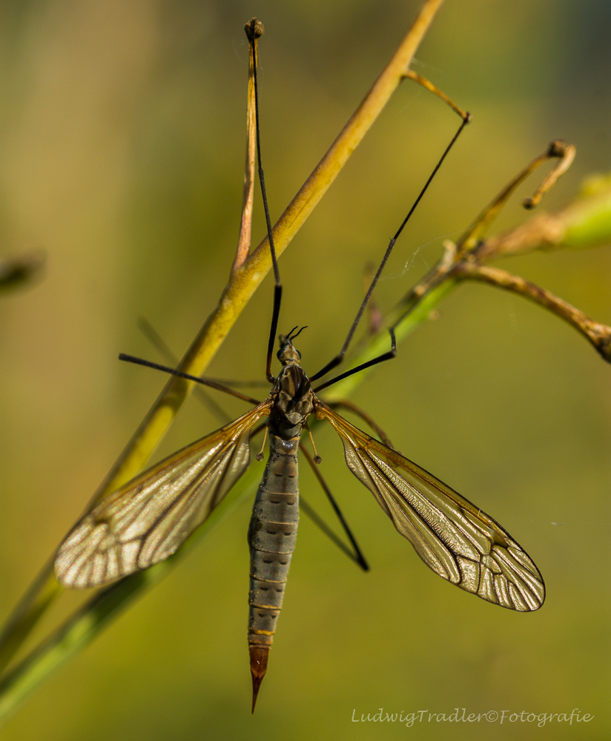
Q: Give me the depth of the crane fly. Tell me briefly.
A: Maybe 0.054 metres.
Q: Let me know the depth of the point at (x=277, y=413). Tell me briefly.
A: Estimated at 0.057 metres.
Q: I want to know how far the crane fly at pixel (x=273, y=516) is from the point at (x=277, y=413). Tell me briefly.
A: Approximately 0.007 metres.
Q: Depth estimate for the point at (x=604, y=185), please. Tell me briefly.
A: Estimated at 0.043 metres.
Q: Tell me the distance from the camera to the point at (x=90, y=533). Tell me briefly.
A: About 0.044 metres.
Q: For this image, determine the depth of the point at (x=454, y=266). Tell me briefly.
A: Maybe 0.046 metres.
